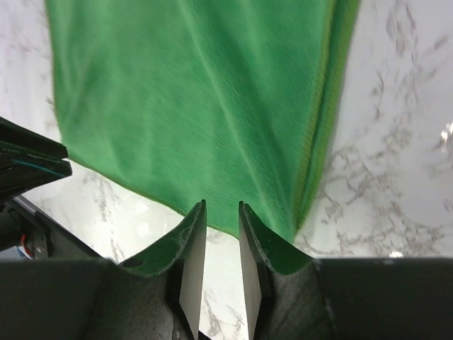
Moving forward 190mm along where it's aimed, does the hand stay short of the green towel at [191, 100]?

No.

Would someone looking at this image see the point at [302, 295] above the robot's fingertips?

No.

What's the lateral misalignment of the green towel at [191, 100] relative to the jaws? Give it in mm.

Best guess: 22mm to the left.

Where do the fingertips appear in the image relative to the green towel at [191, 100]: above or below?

The fingertips appear below the green towel at [191, 100] in the image.

